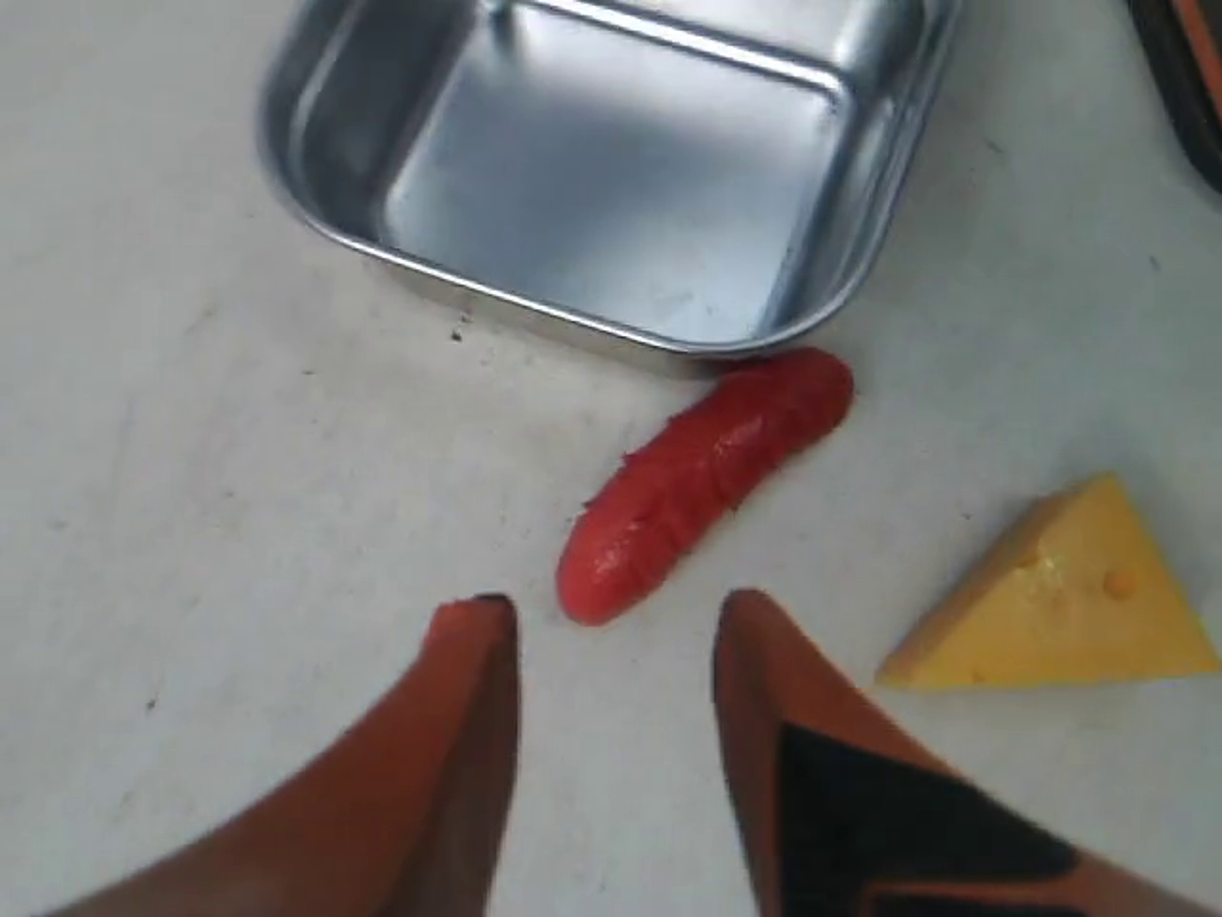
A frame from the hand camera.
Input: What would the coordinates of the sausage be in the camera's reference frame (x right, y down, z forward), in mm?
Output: [43, -2, 235]
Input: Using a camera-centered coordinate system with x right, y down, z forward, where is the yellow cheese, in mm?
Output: [105, 41, 212]
